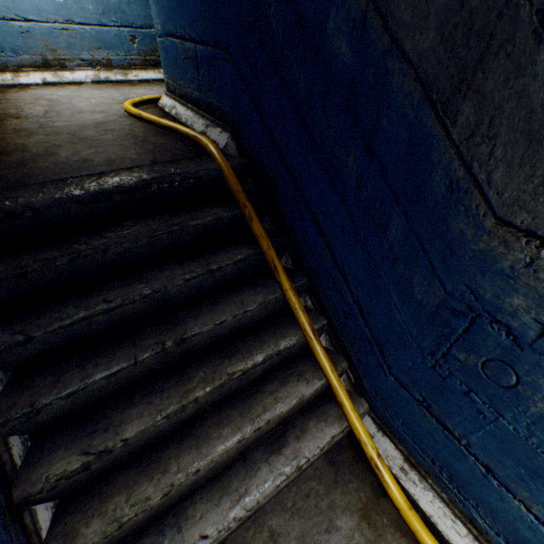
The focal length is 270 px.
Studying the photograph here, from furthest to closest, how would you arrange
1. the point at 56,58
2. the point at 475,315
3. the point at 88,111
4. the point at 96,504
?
1. the point at 56,58
2. the point at 88,111
3. the point at 96,504
4. the point at 475,315

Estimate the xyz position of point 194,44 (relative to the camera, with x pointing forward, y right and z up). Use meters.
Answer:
(2.04, -0.58, 1.70)

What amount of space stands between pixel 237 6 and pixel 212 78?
0.56 m

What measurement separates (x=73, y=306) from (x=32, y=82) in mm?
3975

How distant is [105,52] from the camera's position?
3.79m

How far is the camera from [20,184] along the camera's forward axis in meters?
1.58

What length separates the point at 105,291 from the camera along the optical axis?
1447 mm

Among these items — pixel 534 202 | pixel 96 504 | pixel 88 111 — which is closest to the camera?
pixel 534 202

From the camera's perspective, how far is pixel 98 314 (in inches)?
54.1

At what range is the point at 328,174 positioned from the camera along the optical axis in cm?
137

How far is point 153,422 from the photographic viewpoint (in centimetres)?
133

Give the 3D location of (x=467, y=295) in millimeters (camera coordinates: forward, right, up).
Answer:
(1002, 722, -86)

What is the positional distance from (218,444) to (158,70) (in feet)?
16.8

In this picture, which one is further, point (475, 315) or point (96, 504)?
point (96, 504)

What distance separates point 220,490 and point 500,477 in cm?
129

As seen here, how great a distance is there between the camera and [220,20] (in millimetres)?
1666

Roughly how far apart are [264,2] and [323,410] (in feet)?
7.42

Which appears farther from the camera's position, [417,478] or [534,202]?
[417,478]

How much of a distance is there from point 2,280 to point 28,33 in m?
3.97

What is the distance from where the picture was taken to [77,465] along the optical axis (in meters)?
1.19

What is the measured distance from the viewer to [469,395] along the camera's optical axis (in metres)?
1.14

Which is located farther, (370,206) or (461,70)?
(370,206)

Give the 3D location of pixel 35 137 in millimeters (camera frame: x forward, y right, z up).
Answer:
(2156, -1877, 1068)
